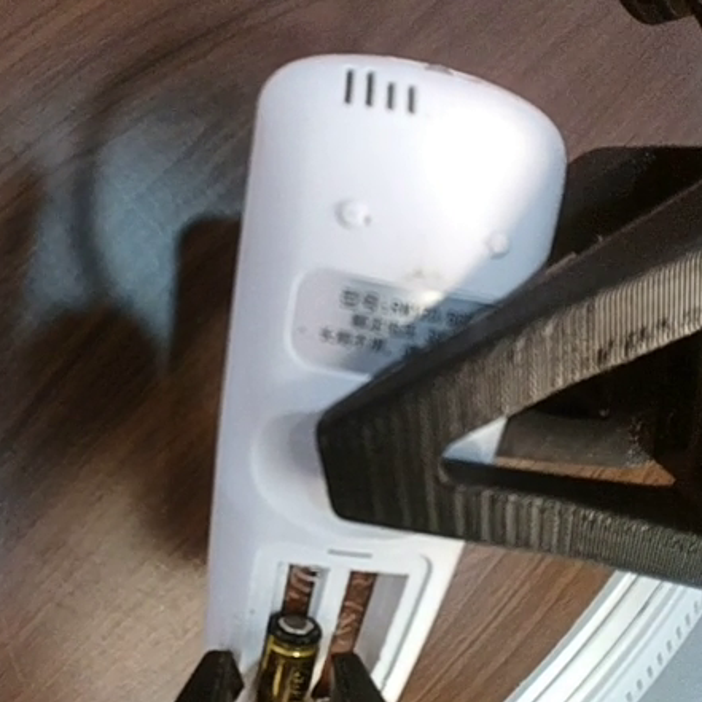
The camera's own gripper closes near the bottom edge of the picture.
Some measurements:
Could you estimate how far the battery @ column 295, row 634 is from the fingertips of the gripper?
I'd put it at 0.5 in.
